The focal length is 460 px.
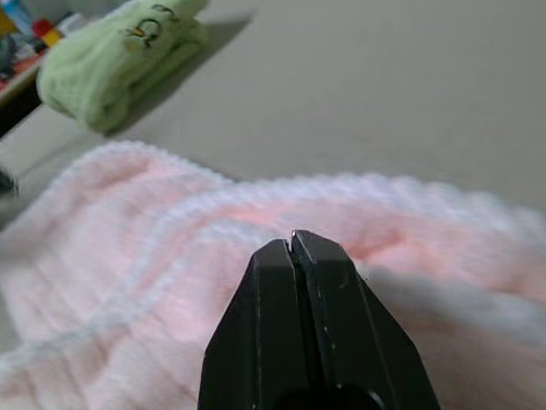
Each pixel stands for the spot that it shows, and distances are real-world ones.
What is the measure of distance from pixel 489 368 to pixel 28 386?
0.131m

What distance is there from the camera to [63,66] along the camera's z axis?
0.407m

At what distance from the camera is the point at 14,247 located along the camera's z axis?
0.285 m

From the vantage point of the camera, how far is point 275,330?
6.4 centimetres

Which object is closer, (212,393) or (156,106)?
(212,393)

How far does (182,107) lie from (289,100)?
4.57 inches

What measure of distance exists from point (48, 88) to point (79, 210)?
0.646 feet

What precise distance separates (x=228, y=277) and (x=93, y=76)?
0.314 meters

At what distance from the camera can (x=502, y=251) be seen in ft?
0.332

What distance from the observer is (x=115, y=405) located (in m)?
0.124

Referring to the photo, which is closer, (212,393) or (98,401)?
(212,393)

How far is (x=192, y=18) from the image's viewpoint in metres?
0.420

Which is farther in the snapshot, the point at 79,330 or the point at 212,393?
the point at 79,330

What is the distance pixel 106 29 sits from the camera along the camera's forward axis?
413mm

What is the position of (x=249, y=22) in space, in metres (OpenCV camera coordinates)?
(-0.022, -0.173, 0.438)

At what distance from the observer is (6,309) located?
0.880 feet

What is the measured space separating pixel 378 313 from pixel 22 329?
0.222 metres

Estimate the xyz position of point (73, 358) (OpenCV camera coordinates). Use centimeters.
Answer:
(-6.5, 5.0, 14.3)

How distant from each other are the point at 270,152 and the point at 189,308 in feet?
0.446

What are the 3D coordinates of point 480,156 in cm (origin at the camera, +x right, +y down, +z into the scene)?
(8.0, -1.9, 18.0)

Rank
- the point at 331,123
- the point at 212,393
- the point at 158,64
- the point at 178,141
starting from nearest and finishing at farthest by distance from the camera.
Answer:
the point at 212,393
the point at 331,123
the point at 178,141
the point at 158,64

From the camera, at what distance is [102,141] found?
39.4cm

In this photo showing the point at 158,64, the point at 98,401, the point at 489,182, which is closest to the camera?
the point at 98,401
